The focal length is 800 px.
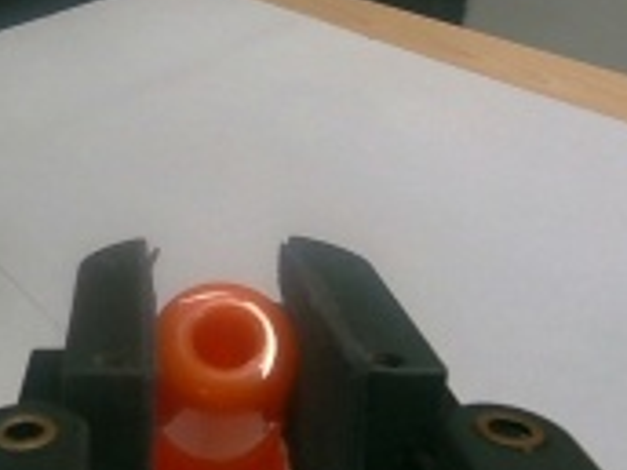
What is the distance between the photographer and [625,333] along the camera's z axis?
302mm

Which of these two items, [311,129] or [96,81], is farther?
[96,81]

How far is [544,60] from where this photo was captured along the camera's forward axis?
53.8 cm

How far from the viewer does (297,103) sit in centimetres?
44.6

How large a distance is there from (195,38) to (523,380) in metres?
0.33

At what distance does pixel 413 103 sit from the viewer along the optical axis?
448 mm

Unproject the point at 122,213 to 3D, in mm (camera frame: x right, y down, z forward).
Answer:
(-87, -10, 353)

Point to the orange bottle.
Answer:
(224, 402)

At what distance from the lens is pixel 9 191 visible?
365 mm

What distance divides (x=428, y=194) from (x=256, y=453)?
0.29 m

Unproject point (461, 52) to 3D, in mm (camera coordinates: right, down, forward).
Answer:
(91, -116, 542)

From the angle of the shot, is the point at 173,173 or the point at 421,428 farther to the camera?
the point at 173,173

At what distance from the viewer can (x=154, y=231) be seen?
1.122ft

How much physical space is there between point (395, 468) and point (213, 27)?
49.4 centimetres

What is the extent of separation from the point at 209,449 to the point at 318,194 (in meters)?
0.28

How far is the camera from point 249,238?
1.121 feet

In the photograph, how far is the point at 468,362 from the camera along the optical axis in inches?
11.26

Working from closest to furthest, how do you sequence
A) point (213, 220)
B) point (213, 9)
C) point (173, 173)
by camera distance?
point (213, 220)
point (173, 173)
point (213, 9)
